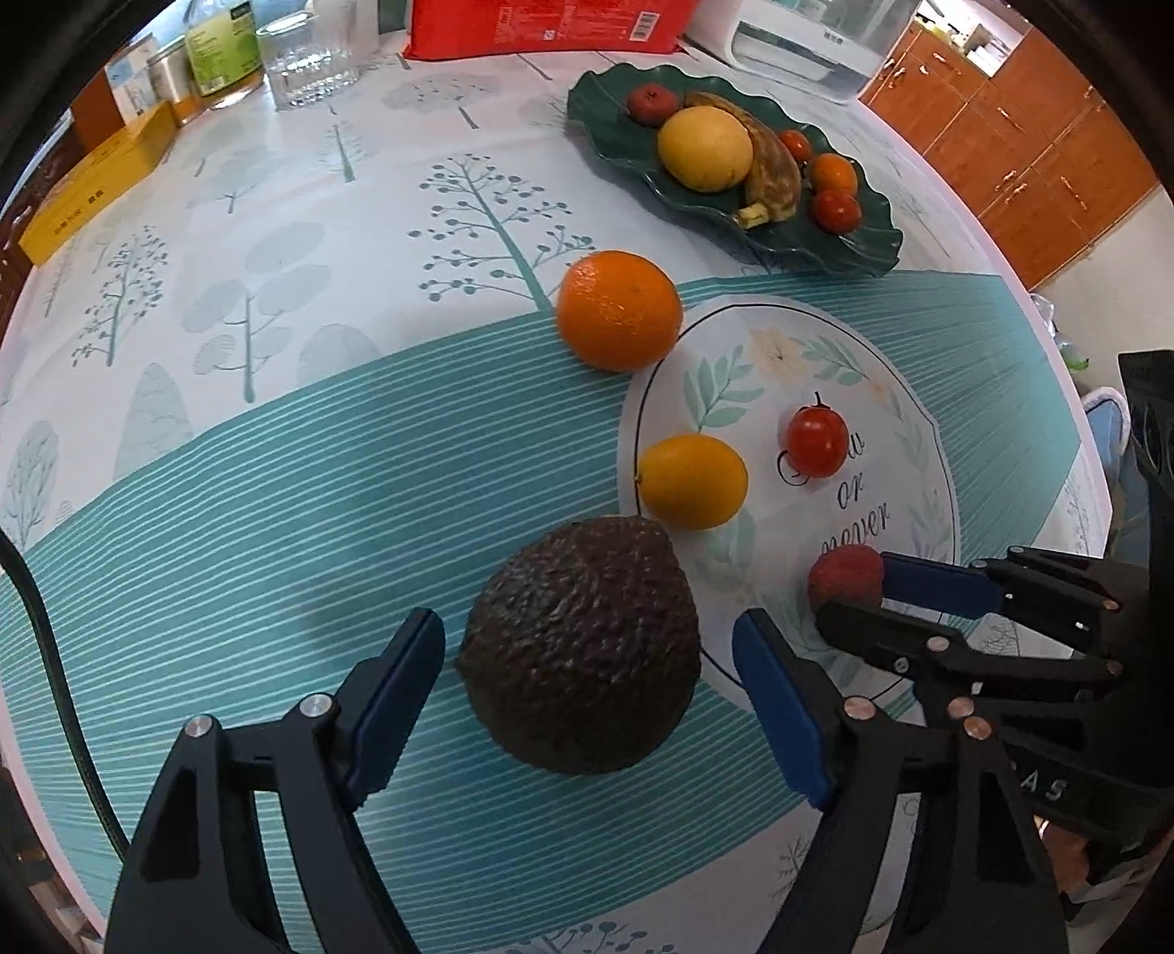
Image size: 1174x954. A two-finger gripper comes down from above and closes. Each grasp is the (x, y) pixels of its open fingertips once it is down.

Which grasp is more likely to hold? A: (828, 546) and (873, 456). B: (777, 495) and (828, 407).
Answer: B

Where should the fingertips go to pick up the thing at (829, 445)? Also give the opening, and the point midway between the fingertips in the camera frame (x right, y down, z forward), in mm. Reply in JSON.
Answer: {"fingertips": [[776, 393], [836, 500]], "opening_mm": 52, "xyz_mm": [94, -21, 174]}

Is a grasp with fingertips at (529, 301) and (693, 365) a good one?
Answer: Yes

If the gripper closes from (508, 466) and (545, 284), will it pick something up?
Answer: No

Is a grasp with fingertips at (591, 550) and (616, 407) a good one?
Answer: No

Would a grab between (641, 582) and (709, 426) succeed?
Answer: No

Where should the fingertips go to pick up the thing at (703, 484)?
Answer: [[633, 425], [726, 556]]

